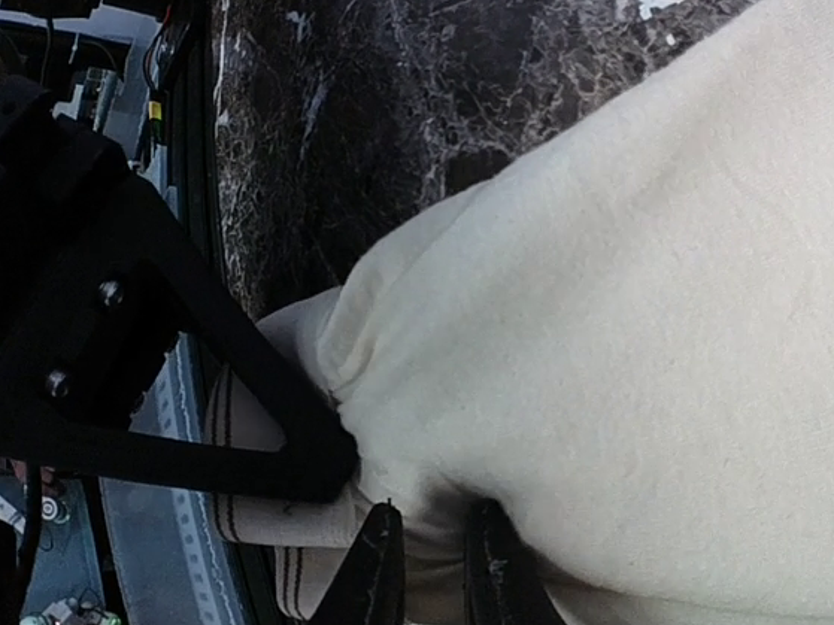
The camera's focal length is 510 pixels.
the cloth near column 648, row 340 offset left or right (inches; positive means right) = 1.2
Gripper-view vertical move to the cloth near column 648, row 340 = up
